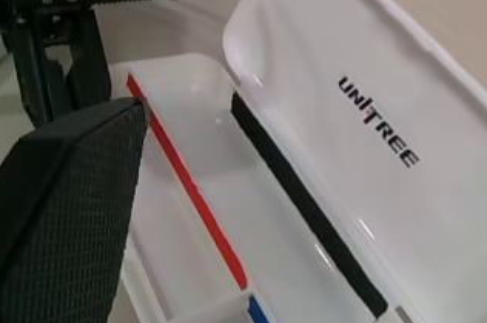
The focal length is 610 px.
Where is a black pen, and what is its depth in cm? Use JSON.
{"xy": [299, 203], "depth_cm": 28.9}
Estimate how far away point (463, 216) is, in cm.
23.6
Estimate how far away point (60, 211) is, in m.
0.07
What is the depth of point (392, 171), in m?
0.26
